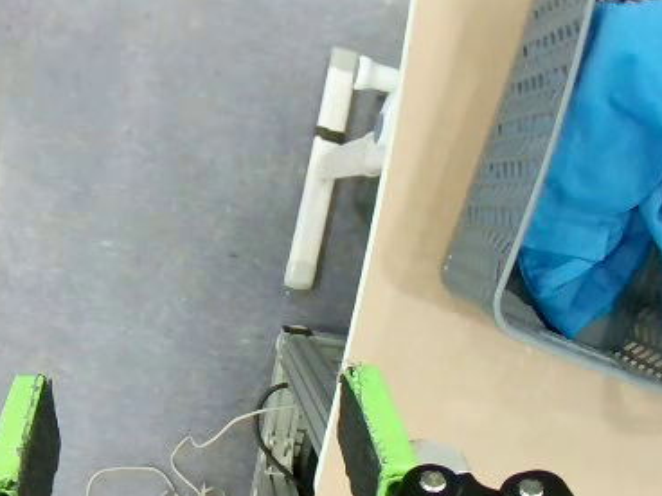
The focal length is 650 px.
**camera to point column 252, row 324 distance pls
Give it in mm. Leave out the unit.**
1364

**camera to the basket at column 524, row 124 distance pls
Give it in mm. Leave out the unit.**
446

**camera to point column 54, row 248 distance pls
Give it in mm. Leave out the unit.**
1269

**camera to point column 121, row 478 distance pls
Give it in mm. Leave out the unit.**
1335

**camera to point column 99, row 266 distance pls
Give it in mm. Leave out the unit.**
1290

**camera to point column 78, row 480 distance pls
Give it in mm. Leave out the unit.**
1317

